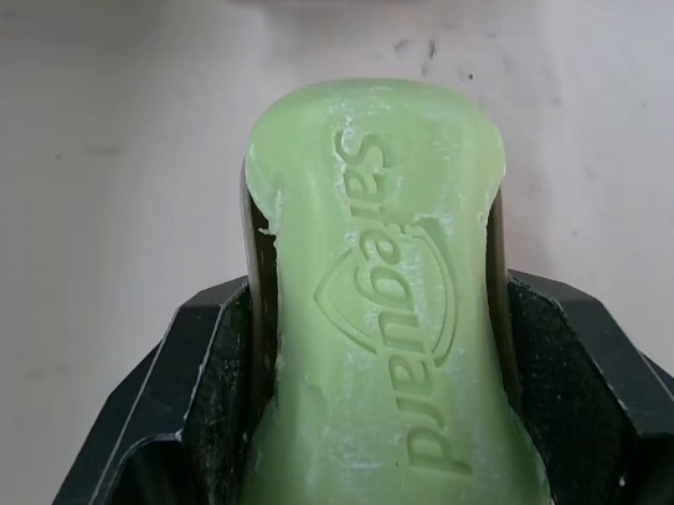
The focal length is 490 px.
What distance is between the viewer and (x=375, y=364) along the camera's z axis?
71 mm

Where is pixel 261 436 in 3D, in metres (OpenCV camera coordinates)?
(-0.012, 0.028, 0.074)

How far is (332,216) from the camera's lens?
80mm

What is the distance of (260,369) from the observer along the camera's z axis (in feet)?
0.272

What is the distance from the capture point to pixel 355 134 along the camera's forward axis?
0.084 metres

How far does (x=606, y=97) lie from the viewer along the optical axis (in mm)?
147

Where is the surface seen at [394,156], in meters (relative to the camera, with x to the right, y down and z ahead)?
(0.010, -0.016, 0.083)

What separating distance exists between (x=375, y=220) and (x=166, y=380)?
40 mm

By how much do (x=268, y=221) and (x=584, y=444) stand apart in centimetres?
6.1

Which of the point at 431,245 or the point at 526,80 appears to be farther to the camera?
the point at 526,80

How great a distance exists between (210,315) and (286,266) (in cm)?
1.5

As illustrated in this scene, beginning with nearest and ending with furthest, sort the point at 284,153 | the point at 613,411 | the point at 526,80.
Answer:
the point at 613,411 → the point at 284,153 → the point at 526,80

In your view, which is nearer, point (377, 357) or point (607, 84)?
point (377, 357)

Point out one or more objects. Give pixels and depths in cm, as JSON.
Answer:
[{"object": "unwrapped green soap bar", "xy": [384, 324], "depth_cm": 7.3}]

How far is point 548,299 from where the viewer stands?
7.5 centimetres

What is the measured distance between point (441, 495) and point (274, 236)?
5.0 cm

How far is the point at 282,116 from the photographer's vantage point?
0.089m

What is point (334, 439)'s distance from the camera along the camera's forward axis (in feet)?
0.222
